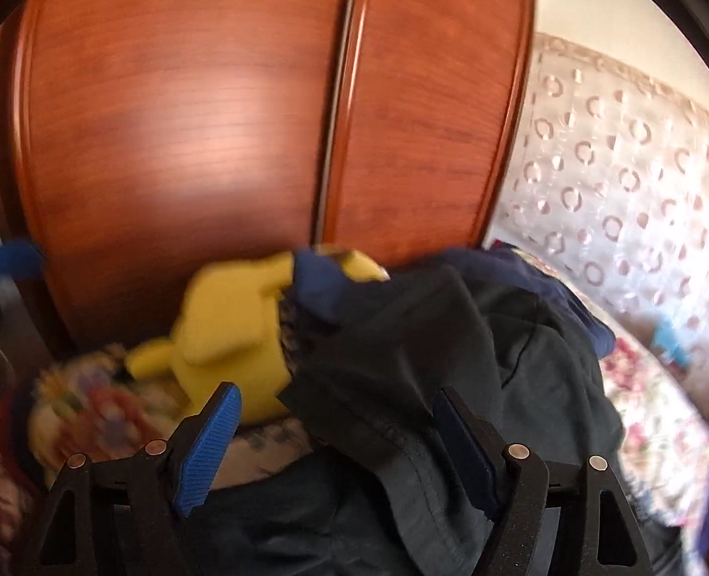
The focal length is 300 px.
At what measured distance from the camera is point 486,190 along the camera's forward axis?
40.25 inches

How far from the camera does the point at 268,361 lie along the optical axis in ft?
1.22

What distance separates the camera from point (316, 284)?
7.54 inches

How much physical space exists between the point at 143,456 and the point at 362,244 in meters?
0.78

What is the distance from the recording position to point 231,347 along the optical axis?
0.34 meters

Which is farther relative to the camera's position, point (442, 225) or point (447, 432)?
point (442, 225)

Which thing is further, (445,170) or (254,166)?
(445,170)

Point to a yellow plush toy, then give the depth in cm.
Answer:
(232, 334), 35.2 cm

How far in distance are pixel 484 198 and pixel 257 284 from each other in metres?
0.94

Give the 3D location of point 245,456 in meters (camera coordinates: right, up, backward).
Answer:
(-0.073, -0.114, -0.175)

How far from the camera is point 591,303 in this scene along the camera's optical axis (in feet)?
3.24

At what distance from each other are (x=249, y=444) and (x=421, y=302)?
0.495ft

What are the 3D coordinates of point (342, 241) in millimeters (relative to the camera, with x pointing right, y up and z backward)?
(-30, 119, -768)

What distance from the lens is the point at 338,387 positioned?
0.450 feet

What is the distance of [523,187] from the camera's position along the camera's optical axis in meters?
1.74

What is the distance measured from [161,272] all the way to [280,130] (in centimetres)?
38.7

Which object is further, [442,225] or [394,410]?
[442,225]

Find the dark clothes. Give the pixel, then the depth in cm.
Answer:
(444, 334), 15.5 cm

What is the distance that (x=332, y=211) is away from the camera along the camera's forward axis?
0.69 m
